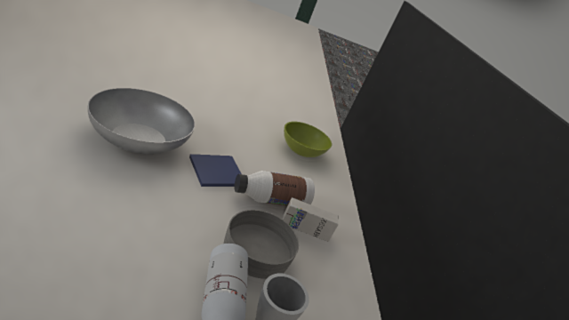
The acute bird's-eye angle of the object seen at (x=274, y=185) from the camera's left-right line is 14°.
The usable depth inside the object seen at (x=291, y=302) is 0.055 metres.
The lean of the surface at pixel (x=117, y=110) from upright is 50°.
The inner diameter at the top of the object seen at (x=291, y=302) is 0.046 metres.
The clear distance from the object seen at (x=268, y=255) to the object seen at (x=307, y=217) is 0.028 metres.
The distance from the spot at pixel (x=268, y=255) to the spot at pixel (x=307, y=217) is 0.095 metres.
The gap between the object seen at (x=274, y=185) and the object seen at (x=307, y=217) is 0.009 metres.
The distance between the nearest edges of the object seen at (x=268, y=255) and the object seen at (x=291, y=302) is 0.040 metres.
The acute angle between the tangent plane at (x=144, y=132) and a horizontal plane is 0°.
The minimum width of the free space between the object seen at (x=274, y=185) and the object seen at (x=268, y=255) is 0.041 metres.
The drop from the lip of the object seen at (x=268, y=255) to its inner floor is 0.027 metres.
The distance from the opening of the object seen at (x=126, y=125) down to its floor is 0.048 metres.
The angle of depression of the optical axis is 30°.
